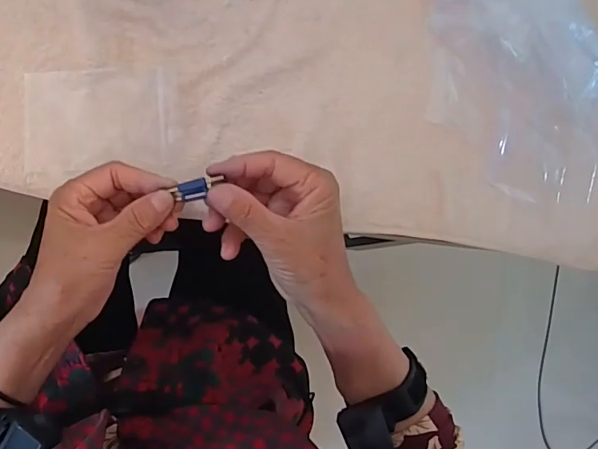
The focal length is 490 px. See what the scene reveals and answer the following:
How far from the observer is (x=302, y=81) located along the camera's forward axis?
0.409 metres

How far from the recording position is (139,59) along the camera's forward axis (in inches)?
14.20

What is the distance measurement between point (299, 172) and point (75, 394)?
0.963 ft

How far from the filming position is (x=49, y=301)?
264 millimetres

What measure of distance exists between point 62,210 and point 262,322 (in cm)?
33.6

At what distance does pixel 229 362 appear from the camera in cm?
50.6

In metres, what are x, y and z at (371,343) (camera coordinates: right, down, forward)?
(0.056, 0.083, 0.343)

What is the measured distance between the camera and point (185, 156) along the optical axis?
36.4 cm

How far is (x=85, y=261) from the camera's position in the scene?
26.6 cm

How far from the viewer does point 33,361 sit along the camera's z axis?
0.284 m

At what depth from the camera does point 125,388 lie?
418mm

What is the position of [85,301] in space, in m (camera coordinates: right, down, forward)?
(-0.126, 0.049, 0.277)

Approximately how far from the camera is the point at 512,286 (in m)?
1.542

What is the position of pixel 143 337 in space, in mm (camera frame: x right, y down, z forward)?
(-159, 123, 497)
